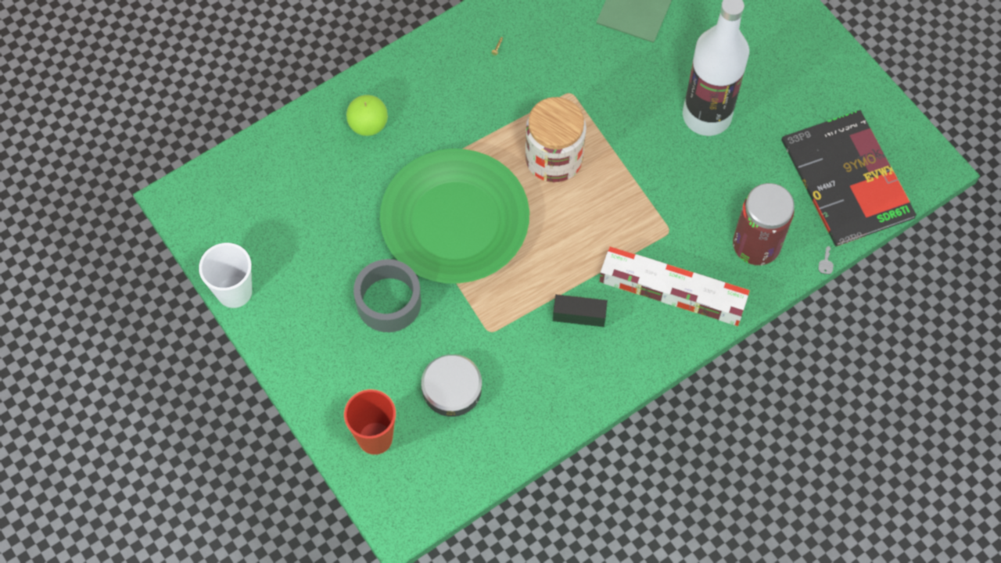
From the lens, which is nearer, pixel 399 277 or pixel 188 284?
pixel 399 277

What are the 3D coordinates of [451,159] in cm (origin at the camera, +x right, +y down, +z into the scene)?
(-7.3, -18.4, 246.9)

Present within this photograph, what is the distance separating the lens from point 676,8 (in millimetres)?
2597

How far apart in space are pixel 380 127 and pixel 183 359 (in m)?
1.00

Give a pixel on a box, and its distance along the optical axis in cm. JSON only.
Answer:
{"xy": [673, 285], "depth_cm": 236.4}

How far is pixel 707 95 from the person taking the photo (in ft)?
7.87

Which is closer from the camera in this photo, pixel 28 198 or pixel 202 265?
pixel 202 265

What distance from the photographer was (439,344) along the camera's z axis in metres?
2.37

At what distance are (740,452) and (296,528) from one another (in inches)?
34.37

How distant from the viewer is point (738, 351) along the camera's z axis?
329.2 cm

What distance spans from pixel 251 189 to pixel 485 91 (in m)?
0.39

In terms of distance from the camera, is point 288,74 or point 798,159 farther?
point 288,74

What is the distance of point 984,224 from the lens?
3.40m

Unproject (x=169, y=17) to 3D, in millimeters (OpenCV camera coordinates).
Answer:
(-727, -579, 3605)

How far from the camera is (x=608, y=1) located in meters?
2.60

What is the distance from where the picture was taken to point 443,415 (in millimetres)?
2320

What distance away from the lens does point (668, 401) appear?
324.9 centimetres

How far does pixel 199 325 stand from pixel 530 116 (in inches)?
46.55

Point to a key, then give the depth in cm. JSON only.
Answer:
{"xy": [826, 263], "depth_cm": 241.6}
